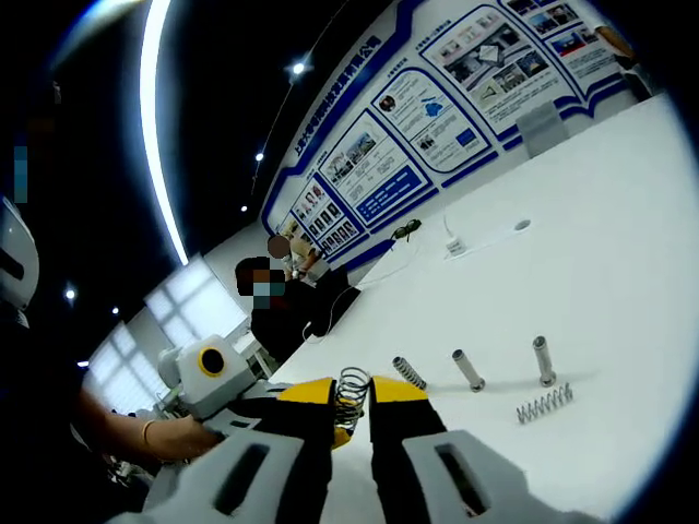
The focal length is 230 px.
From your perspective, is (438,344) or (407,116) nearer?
(438,344)

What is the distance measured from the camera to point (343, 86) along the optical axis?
1906 mm

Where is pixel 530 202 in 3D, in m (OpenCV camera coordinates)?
(0.426, -0.163, 0.415)

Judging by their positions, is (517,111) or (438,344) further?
(517,111)

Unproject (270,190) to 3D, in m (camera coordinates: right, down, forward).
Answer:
(-1.547, -1.480, 3.893)

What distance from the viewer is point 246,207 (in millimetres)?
4135

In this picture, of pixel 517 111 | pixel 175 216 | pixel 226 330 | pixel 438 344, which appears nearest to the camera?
pixel 438 344

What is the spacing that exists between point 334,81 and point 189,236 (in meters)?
3.872

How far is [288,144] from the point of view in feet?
9.557

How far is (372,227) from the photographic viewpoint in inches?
119.64

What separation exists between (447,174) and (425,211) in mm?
536

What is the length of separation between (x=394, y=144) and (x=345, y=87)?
0.864 m

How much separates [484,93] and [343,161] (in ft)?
5.989

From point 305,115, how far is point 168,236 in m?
3.075

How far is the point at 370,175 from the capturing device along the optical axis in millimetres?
2525

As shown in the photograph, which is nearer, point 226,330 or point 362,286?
point 362,286

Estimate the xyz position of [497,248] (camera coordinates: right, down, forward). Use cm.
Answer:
(28.4, -4.3, 38.9)

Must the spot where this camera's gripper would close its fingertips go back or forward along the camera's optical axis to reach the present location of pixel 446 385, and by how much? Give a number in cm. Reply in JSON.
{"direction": "forward", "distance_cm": 10.0}

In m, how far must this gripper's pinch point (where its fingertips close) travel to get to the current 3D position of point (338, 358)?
0.389

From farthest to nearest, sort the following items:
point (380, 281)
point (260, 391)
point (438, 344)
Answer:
point (380, 281)
point (438, 344)
point (260, 391)

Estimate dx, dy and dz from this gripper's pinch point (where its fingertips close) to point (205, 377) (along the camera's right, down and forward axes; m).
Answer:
(-0.130, 0.030, 0.025)

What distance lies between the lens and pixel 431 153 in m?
1.938

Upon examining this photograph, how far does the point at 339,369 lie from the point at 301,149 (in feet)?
10.282

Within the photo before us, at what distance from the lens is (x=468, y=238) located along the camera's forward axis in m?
0.536

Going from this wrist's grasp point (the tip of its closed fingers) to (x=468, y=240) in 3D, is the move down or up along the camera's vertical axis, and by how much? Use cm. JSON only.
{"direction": "up", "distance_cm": 13.6}

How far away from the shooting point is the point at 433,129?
1760mm

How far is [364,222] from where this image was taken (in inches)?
121.01
